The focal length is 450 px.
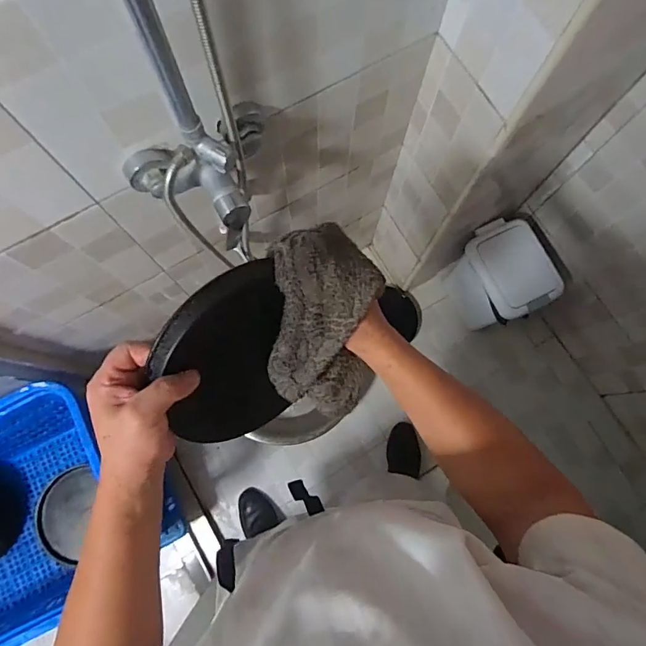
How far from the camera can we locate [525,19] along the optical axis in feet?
1.927

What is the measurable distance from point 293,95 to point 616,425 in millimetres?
1349

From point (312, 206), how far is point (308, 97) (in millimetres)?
411

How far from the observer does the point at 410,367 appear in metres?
0.463

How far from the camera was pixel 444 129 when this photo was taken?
0.880m

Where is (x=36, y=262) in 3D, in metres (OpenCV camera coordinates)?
(-0.436, -0.092, 0.691)

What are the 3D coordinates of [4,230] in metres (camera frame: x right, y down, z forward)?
(-0.436, -0.126, 0.621)

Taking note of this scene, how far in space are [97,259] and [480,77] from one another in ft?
2.288

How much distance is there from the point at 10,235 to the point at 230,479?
38.07 inches

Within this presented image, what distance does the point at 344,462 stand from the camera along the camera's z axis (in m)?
1.427

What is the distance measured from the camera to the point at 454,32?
2.325 feet

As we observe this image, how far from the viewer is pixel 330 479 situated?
1423mm

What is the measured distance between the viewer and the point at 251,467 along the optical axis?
1401mm

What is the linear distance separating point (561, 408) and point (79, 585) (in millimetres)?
1510

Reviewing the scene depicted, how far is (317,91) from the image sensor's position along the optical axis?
69.5 cm

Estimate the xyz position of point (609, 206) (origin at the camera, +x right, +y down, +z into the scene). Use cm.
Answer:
(69.1, -28.0, 109.5)

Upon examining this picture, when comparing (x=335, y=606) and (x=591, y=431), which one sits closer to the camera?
(x=335, y=606)

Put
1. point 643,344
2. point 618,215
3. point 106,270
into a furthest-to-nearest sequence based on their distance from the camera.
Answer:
point 643,344 → point 618,215 → point 106,270

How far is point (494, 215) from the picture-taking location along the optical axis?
1.265 metres

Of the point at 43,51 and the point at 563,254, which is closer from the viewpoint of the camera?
the point at 43,51

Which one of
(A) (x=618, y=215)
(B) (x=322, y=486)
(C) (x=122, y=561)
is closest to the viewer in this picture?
(C) (x=122, y=561)

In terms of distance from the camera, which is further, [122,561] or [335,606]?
[122,561]

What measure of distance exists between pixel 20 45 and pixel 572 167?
1.101 meters
